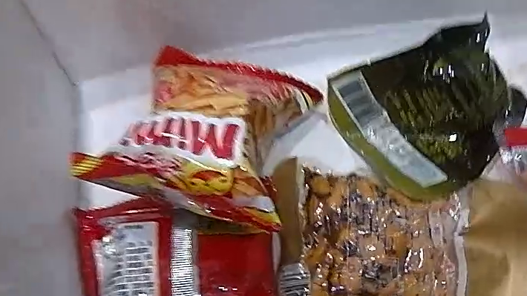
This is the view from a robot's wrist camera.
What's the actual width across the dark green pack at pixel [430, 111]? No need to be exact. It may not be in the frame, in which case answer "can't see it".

8 centimeters

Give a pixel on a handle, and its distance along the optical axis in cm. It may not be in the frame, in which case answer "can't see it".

can't see it

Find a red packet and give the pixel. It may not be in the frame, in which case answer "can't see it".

[162, 288]

